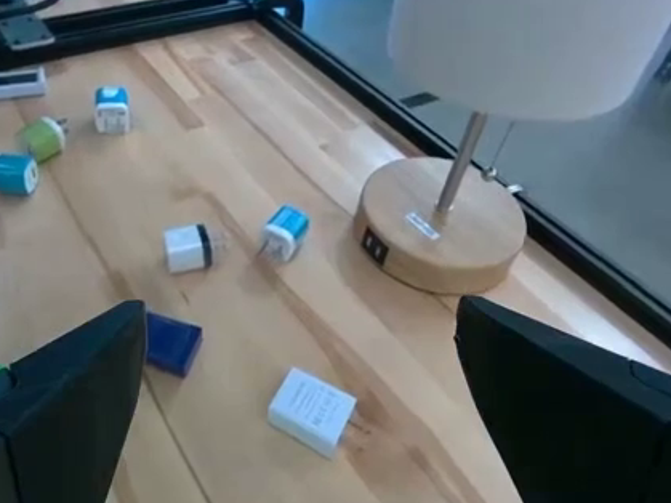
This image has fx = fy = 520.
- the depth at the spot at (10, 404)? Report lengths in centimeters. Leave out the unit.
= 5.9
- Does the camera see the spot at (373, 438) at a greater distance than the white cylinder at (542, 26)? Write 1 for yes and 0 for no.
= 1
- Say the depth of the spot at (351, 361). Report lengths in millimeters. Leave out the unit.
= 381
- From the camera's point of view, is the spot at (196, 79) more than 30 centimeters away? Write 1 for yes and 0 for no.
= 1
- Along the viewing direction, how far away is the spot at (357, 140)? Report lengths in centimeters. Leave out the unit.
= 56.9
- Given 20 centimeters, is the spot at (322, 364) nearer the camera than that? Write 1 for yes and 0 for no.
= 0
